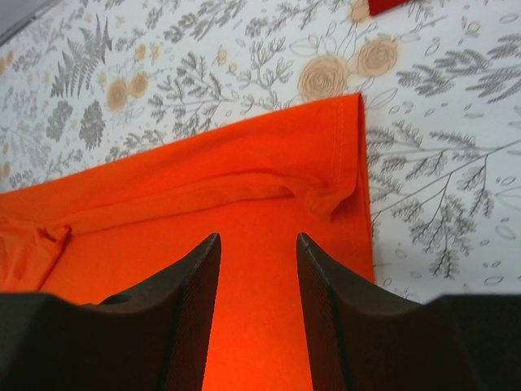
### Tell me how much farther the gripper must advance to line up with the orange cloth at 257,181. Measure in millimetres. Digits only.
87

